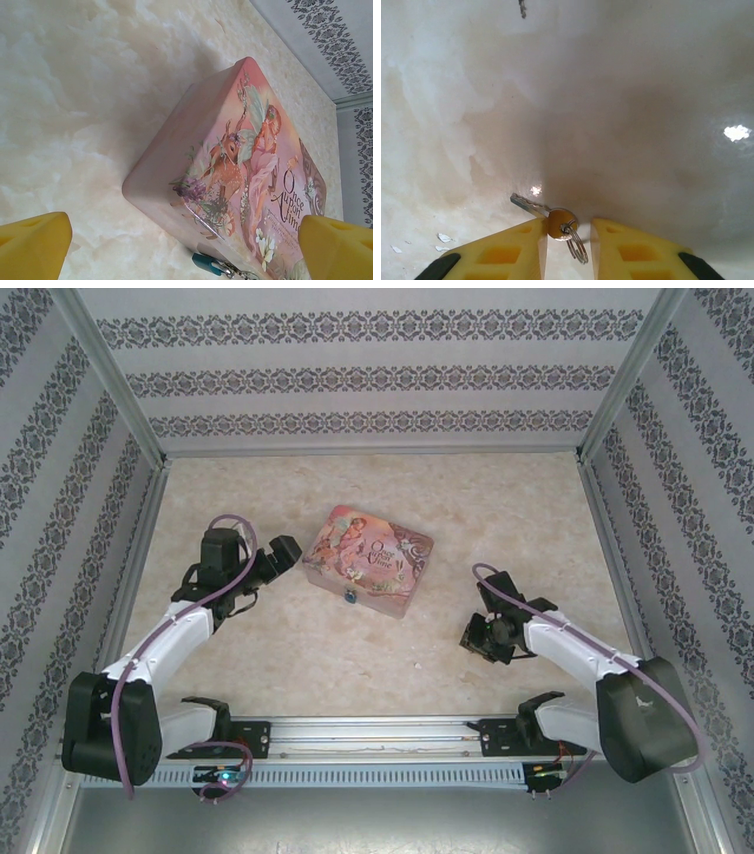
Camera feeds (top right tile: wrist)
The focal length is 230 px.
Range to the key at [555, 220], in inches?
About 3.7 in from the camera.
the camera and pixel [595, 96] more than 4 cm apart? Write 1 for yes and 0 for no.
1
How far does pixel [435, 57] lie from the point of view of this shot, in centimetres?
Roughly 8.1 cm from the viewpoint.
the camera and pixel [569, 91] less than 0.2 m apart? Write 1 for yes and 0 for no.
1
